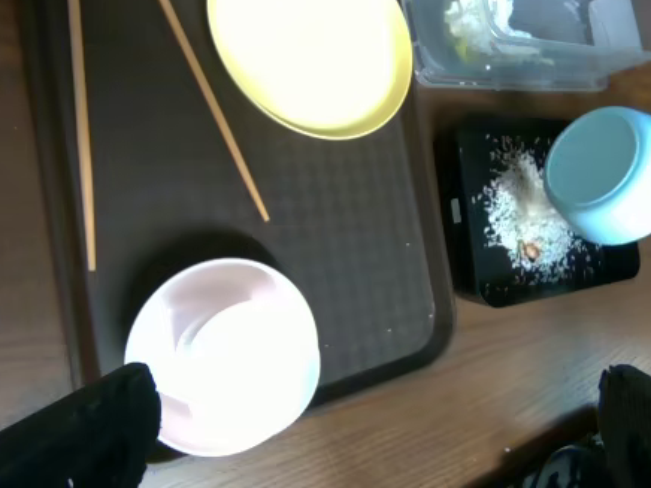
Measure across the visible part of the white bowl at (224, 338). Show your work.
Physical size: about 12.2 cm
Edge pixels: (189, 269), (263, 441)
Size in pixels = sqrt((263 - 189)^2 + (441 - 269)^2) = 187 px
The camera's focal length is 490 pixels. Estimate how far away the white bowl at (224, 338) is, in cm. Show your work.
Distance from the camera = focal length * physical size / size in pixels = 490 * 12.2 / 187 = 32.0 cm
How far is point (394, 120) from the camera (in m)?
0.45
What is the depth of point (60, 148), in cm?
30.6
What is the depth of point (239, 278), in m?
0.32
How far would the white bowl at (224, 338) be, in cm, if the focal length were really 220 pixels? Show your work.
Distance from the camera = focal length * physical size / size in pixels = 220 * 12.2 / 187 = 14.4 cm
